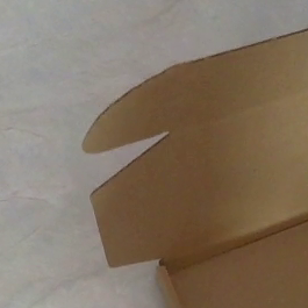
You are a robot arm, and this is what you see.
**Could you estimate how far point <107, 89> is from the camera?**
It's 15.5 inches away.

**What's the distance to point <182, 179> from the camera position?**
Its depth is about 8.5 inches.

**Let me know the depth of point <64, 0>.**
About 16.8 inches from the camera.

